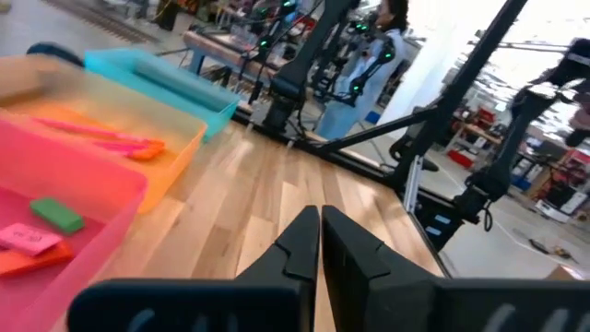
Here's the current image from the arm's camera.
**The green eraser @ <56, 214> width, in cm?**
2.1cm.

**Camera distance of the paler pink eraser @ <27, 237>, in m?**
0.244m.

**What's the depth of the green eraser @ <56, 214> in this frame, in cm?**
28.3cm.

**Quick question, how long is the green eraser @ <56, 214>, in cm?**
5.1cm.

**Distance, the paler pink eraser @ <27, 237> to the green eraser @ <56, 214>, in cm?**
4.2cm.

